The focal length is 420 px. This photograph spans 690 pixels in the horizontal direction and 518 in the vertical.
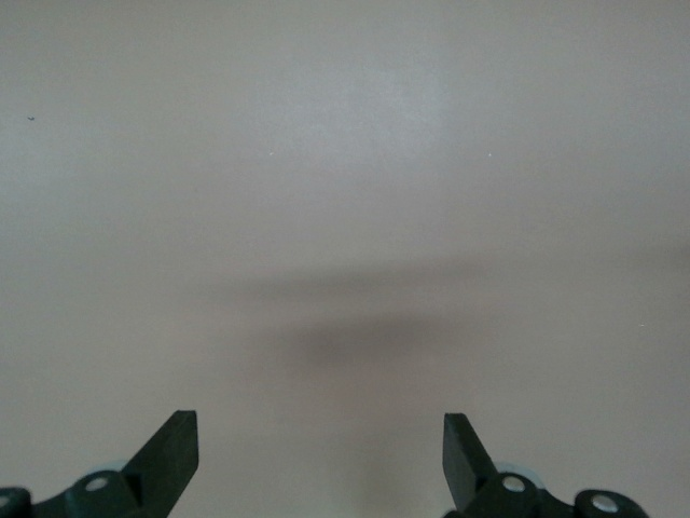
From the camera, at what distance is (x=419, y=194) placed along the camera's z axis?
524 millimetres

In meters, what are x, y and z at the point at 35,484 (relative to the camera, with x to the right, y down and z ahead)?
(-0.472, 0.332, 0.626)

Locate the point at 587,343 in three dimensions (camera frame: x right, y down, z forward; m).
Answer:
(0.319, 0.107, 0.555)

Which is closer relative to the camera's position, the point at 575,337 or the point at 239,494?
the point at 575,337

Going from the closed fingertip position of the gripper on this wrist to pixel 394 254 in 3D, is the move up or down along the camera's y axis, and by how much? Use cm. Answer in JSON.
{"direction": "up", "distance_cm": 7.5}

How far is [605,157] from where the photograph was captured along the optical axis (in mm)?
507

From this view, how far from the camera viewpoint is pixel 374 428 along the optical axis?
0.589 m

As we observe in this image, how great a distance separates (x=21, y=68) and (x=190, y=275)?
0.323 m

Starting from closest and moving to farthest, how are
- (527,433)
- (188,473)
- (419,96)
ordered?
(188,473), (419,96), (527,433)

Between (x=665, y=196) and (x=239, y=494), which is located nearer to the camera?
(x=665, y=196)

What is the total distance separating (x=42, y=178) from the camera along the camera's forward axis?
536 millimetres

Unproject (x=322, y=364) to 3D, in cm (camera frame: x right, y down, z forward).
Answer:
(-3.5, 13.8, 57.3)

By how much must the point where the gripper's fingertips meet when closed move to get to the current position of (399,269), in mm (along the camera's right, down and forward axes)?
(77, -55, 380)

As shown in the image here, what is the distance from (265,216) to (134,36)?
0.265 m

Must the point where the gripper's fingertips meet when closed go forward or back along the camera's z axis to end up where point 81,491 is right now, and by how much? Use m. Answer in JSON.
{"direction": "back", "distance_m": 0.063}

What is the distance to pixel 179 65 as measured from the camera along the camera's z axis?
504mm

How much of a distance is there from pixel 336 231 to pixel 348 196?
0.152ft

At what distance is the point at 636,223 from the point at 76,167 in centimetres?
71.7

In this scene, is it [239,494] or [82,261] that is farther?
[239,494]

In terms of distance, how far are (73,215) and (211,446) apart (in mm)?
371

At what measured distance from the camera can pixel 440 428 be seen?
0.585m

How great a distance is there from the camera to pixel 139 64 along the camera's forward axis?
505 millimetres

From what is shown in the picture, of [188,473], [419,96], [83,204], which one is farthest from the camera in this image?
[83,204]

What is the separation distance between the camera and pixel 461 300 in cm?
54.9

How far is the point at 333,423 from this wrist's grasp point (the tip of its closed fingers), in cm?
45.6

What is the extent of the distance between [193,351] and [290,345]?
13.6 cm

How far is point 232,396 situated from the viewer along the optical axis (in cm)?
58.7
